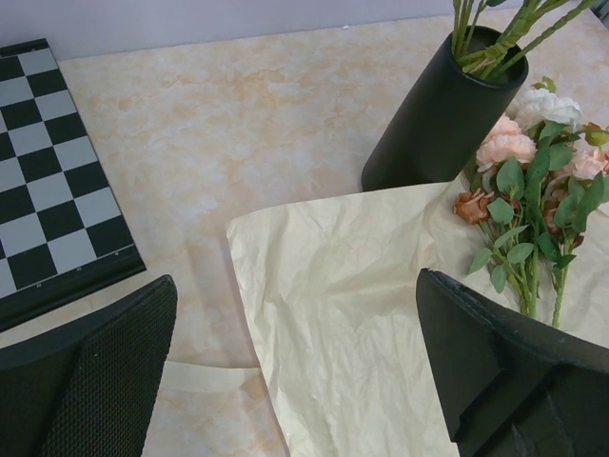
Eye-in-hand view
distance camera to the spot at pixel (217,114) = 53 centimeters
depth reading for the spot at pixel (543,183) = 52 centimeters
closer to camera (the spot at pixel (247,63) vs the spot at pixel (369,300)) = The spot at pixel (369,300)
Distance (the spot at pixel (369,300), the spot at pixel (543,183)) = 29 centimeters
